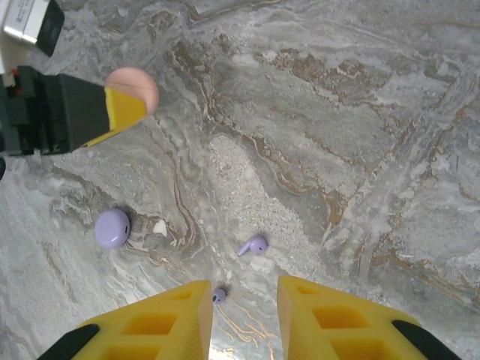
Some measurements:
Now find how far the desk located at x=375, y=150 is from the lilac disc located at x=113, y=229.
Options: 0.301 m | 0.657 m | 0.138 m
0.301 m
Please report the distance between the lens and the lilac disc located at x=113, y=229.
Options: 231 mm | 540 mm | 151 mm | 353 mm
353 mm
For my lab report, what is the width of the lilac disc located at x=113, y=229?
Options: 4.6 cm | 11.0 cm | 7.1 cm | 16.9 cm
4.6 cm
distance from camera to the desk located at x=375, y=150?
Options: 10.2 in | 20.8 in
10.2 in
